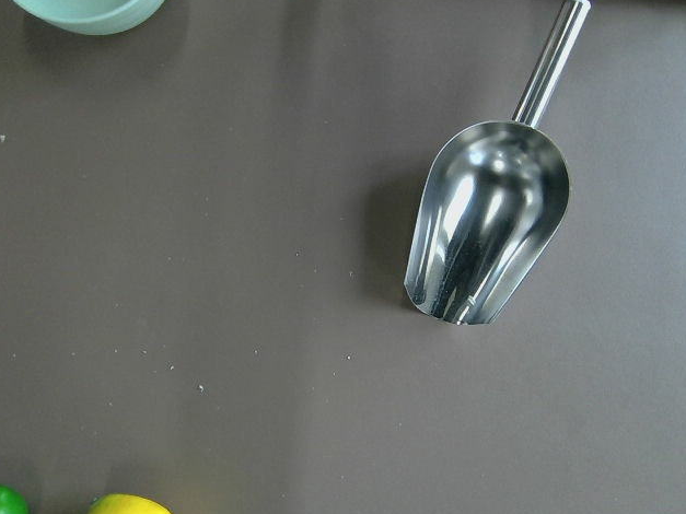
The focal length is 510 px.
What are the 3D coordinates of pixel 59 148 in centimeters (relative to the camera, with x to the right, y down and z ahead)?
(-22.5, -8.6, 39.9)

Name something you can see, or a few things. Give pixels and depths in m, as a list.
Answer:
- metal scoop [489, 217]: 0.367 m

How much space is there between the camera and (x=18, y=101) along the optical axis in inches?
15.89

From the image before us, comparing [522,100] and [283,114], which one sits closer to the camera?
[522,100]

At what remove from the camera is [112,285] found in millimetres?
389

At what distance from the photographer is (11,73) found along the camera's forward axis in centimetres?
40.6

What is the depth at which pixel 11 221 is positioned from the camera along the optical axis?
1.298 feet

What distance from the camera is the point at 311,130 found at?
39.5cm

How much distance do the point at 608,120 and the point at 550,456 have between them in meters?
0.257

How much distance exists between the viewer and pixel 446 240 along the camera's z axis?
0.367 meters

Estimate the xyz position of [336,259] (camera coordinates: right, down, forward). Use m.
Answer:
(-0.005, 0.002, 0.386)

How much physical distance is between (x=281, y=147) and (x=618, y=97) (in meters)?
0.263

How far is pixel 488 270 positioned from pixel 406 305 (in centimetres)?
6.5

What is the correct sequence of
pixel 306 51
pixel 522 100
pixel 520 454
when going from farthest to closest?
pixel 306 51
pixel 520 454
pixel 522 100

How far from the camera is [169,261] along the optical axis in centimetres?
38.9

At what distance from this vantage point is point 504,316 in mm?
379

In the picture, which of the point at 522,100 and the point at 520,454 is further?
the point at 520,454

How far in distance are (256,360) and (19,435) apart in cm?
18.9
